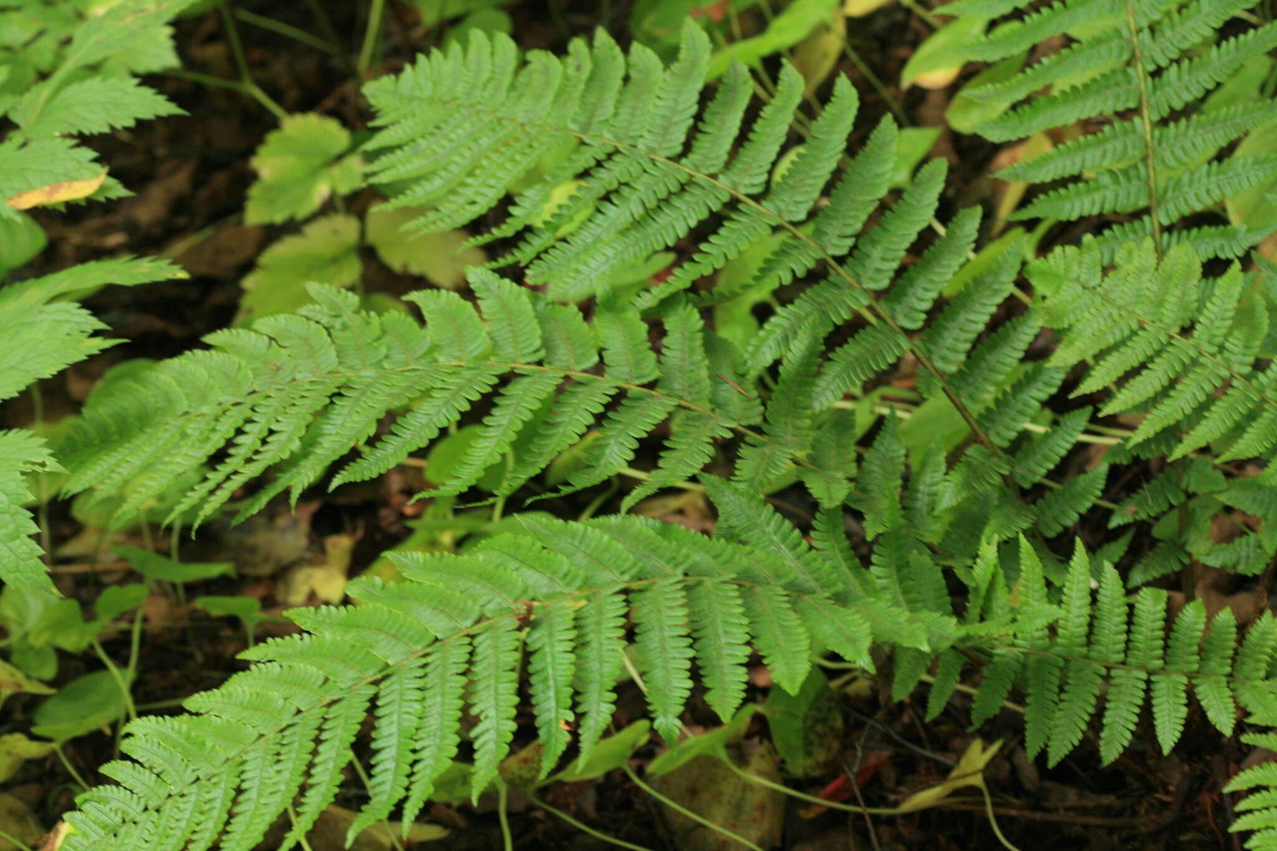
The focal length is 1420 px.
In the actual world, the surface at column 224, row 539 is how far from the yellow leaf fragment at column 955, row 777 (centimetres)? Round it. about 37 centimetres
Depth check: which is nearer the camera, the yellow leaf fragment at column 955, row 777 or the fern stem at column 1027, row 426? the yellow leaf fragment
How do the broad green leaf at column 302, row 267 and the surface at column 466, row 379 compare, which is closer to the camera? the surface at column 466, row 379
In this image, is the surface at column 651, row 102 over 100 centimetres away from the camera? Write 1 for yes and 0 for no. 0
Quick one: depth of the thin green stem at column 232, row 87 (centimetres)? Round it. about 88 centimetres
